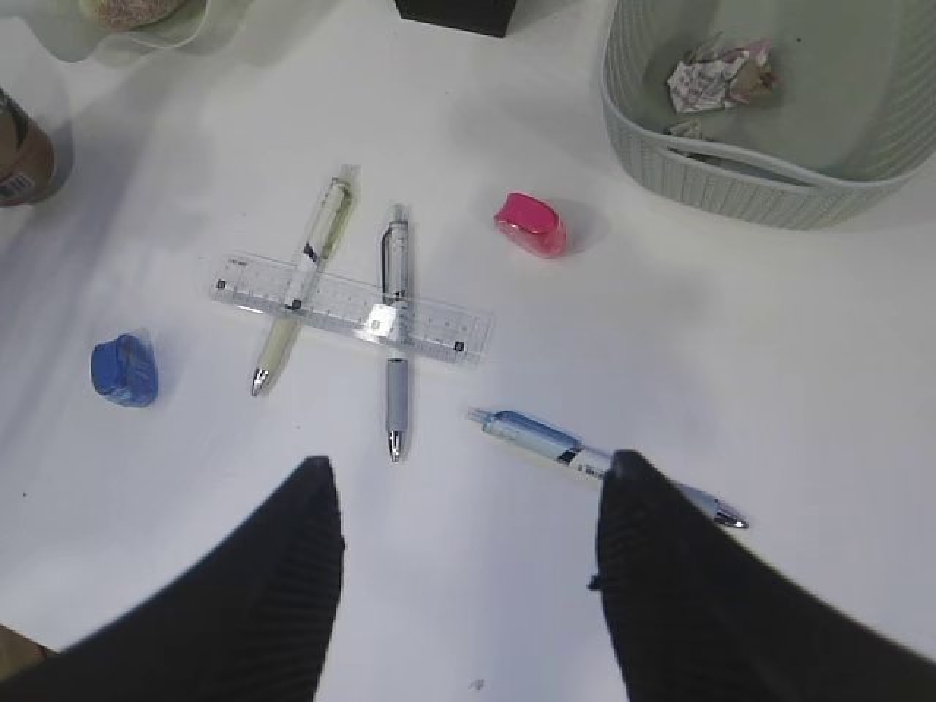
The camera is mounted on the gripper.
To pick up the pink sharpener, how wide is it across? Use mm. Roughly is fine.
about 39 millimetres
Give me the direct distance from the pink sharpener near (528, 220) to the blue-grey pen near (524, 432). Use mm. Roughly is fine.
about 112 millimetres
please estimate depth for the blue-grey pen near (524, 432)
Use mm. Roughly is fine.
about 377 millimetres
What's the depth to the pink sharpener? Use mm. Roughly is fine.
about 378 millimetres
